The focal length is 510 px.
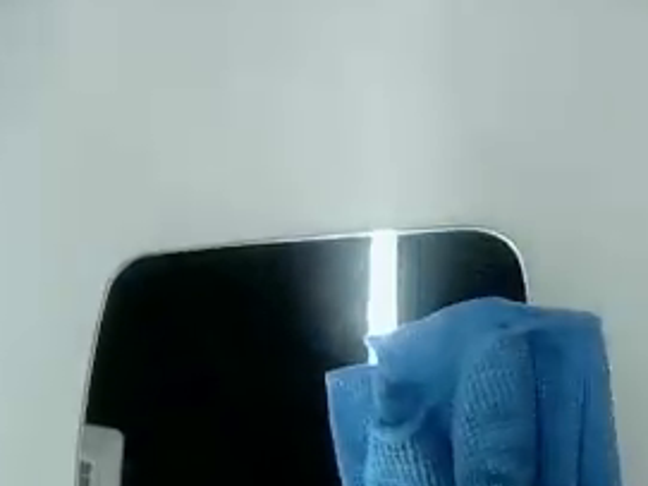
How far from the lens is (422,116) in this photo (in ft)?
0.668

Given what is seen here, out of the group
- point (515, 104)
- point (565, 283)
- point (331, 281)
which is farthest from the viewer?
point (515, 104)

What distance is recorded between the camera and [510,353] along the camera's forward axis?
0.359ft

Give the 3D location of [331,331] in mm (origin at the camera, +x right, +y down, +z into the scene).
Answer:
(2, 28, 160)

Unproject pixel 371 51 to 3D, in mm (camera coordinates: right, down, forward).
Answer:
(19, -94, 236)

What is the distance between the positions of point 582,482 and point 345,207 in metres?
0.124

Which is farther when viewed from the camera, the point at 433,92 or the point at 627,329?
the point at 433,92

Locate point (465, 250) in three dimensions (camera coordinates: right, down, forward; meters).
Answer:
(0.046, 0.002, 0.160)

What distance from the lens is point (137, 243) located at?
0.212 meters

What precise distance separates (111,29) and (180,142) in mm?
190

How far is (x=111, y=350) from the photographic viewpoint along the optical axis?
0.603 ft

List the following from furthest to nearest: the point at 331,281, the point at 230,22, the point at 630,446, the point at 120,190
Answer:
the point at 230,22, the point at 120,190, the point at 331,281, the point at 630,446

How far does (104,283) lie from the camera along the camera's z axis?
207 millimetres

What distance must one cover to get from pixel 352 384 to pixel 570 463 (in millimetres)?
59

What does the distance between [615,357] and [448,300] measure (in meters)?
0.055

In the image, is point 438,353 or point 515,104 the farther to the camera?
point 515,104

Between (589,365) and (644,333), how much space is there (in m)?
0.039

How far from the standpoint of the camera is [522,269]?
15.1 cm

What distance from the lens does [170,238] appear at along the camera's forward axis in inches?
8.13

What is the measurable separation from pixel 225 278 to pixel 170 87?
0.142m

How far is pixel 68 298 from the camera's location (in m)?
0.211

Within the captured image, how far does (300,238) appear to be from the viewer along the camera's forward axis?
182 millimetres
